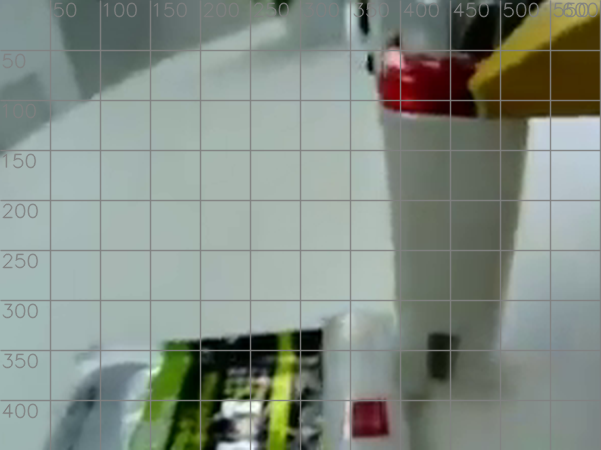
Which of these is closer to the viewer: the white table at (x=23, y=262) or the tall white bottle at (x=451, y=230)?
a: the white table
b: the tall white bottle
b
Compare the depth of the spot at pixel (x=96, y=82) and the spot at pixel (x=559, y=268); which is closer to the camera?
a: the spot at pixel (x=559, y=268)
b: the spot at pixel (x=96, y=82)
a
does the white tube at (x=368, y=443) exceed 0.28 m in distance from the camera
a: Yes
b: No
b
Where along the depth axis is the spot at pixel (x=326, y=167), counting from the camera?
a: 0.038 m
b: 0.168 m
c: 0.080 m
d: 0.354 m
d
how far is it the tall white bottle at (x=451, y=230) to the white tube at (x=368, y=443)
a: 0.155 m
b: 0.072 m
b
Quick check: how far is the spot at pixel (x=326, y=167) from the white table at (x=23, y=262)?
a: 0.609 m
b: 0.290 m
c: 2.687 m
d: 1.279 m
b
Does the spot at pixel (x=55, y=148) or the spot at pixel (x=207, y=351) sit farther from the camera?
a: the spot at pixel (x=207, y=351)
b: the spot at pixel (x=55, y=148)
b
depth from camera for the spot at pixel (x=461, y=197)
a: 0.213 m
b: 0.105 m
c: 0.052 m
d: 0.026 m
b
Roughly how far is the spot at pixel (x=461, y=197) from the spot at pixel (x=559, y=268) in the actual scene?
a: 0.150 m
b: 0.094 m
a
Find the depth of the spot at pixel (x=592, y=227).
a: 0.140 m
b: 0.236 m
b
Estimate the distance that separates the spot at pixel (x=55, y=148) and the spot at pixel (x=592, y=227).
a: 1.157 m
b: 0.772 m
b
